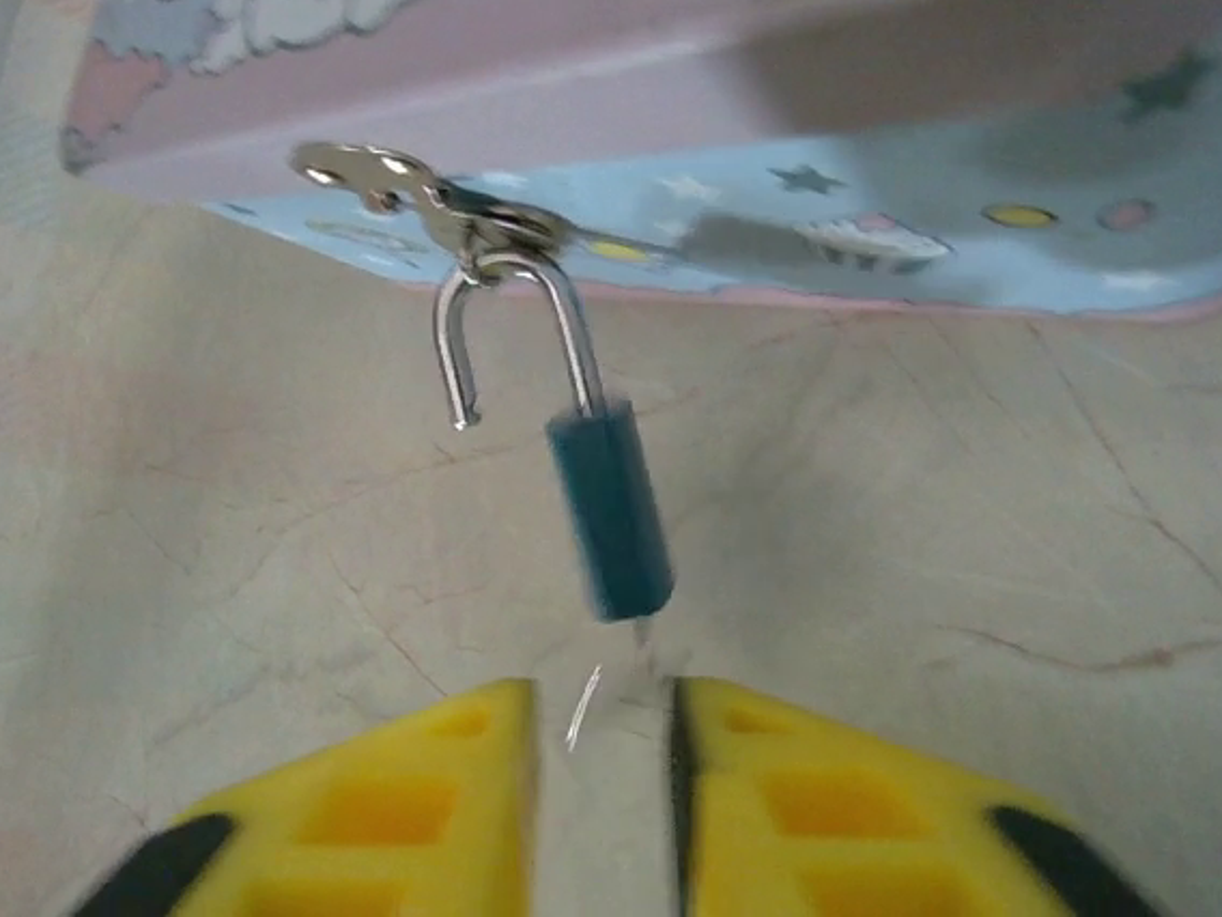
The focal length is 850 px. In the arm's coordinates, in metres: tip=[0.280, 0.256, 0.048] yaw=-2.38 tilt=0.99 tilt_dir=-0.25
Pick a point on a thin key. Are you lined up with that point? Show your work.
Thin key: at (640, 642)
Going straight down, the gripper lands at: (776, 713)
Error right in the image: about -0.024 m
Error up in the image: about 0.010 m
Image right, in the arm's axes = (cos(yaw), sin(yaw)) = (cos(-2.38), sin(-2.38)) = (-0.724, -0.690)
Image up, in the arm's axes = (-sin(yaw), cos(yaw)) = (0.690, -0.724)
Move = error right * image right + error up * image up = -0.024 * (-0.724, -0.690) + 0.010 * (0.690, -0.724) = (0.024, 0.009) m
Target = tip + move = (0.280, 0.256) + (0.024, 0.009) = (0.304, 0.265) m
Distance to move = sqrt(0.024^2 + 0.009^2) = 0.026 m
Lined up (within 0.02 m)? 0.026 >= 0.02, so no
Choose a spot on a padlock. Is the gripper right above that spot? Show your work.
Padlock: at (607, 500)
Going straight down, the gripper lands at: (776, 713)
Error right in the image: about 0.000 m
Error up in the image: about 0.025 m
Image right, in the arm's axes = (cos(yaw), sin(yaw)) = (cos(-2.38), sin(-2.38)) = (-0.724, -0.690)
Image up, in the arm's axes = (-sin(yaw), cos(yaw)) = (0.690, -0.724)
Move = error right * image right + error up * image up = 0.000 * (-0.724, -0.690) + 0.025 * (0.690, -0.724) = (0.017, -0.018) m
Target = tip + move = (0.280, 0.256) + (0.017, -0.018) = (0.297, 0.238) m
Distance to move = sqrt(0.017^2 + (-0.018)^2) = 0.025 m
Lined up (within 0.02 m)? 0.025 >= 0.02, so no
